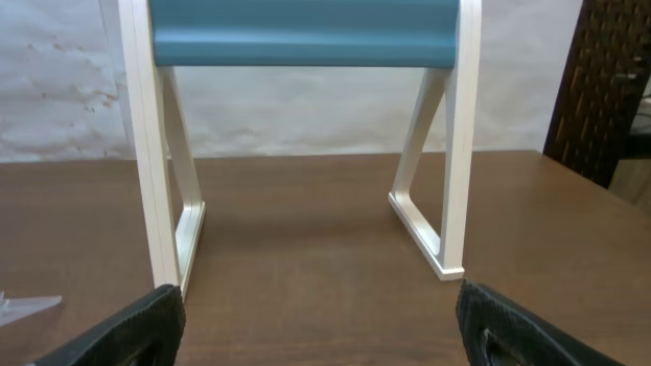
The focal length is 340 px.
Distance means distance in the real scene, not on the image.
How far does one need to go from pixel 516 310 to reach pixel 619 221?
0.554 metres

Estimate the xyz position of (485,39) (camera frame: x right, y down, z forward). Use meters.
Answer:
(0.286, -0.257, 0.612)

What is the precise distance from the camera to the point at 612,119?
76.7cm

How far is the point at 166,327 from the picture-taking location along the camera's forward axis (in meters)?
0.088

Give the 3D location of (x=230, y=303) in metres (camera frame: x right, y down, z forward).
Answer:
(-0.091, 0.116, 0.327)

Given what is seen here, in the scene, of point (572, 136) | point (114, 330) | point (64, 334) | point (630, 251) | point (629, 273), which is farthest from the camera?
point (572, 136)

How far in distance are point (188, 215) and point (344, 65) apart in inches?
10.47

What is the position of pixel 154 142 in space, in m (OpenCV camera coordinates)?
(-0.142, -0.033, 0.282)

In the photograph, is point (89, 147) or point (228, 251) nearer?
point (228, 251)

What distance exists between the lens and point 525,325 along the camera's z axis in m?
0.072

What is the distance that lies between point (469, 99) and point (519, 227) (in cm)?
23.5

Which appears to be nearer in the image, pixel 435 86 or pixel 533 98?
pixel 435 86

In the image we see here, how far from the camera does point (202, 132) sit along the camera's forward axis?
0.600 meters

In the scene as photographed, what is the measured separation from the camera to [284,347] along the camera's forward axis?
0.948 feet

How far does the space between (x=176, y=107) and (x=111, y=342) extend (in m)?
0.318

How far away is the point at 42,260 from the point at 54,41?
1.130ft

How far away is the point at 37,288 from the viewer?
1.090ft

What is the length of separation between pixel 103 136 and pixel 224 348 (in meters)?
0.465

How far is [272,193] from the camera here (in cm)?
51.3

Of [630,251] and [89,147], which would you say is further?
[89,147]

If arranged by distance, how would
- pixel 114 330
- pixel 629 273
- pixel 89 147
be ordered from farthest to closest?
1. pixel 89 147
2. pixel 629 273
3. pixel 114 330

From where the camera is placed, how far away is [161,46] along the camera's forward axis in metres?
0.266

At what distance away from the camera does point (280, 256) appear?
15.39 inches
